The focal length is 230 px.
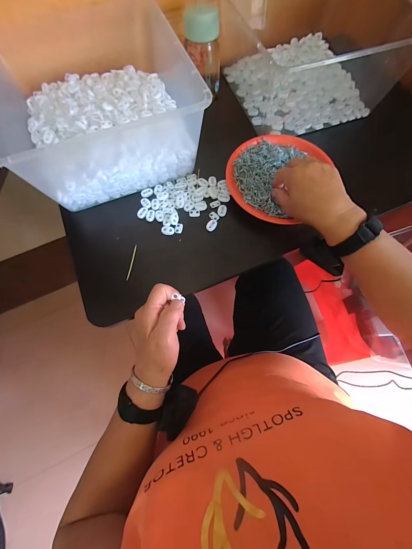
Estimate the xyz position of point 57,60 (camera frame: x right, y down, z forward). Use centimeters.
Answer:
(-28.2, -40.7, 43.9)

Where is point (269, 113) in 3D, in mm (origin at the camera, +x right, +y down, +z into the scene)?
(136, -344, 493)

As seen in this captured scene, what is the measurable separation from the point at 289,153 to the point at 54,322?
1.17m

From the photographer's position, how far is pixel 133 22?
0.43m

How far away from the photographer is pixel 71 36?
423 mm

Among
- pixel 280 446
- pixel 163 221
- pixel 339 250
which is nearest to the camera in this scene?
pixel 280 446

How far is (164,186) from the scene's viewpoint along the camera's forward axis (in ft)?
1.42

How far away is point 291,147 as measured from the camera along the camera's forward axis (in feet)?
1.45

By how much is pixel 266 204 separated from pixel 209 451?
364mm

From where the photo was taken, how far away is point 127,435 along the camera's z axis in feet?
0.95

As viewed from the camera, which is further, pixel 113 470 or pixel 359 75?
pixel 359 75

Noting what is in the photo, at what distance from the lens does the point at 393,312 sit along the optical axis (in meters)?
0.31

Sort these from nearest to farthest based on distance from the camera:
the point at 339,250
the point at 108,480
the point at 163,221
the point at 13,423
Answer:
the point at 108,480 < the point at 339,250 < the point at 163,221 < the point at 13,423

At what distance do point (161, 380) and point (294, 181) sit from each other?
1.055ft

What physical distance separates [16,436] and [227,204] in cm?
129.7

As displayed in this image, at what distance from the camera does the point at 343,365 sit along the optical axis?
660 millimetres

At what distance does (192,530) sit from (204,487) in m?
0.03

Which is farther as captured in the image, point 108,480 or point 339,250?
point 339,250

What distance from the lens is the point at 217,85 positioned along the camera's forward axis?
0.49 m

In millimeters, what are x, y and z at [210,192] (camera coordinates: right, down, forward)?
(7, -151, 424)

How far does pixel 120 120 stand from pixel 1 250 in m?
1.41

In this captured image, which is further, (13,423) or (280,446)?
(13,423)

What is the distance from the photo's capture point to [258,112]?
48.9cm
